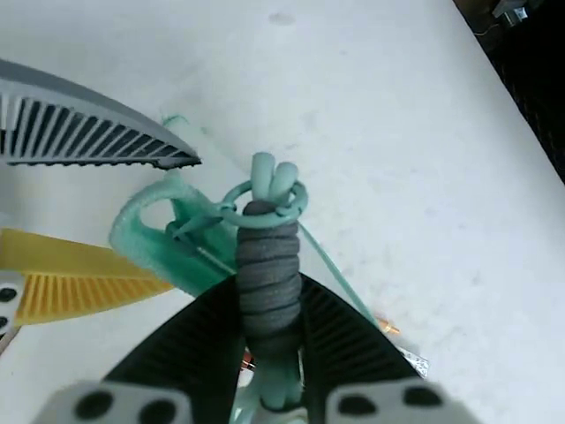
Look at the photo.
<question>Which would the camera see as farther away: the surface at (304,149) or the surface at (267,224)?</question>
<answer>the surface at (304,149)</answer>
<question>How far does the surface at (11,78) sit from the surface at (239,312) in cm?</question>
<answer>about 8.5 centimetres</answer>
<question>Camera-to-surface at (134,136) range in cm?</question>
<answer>about 12.8 centimetres</answer>
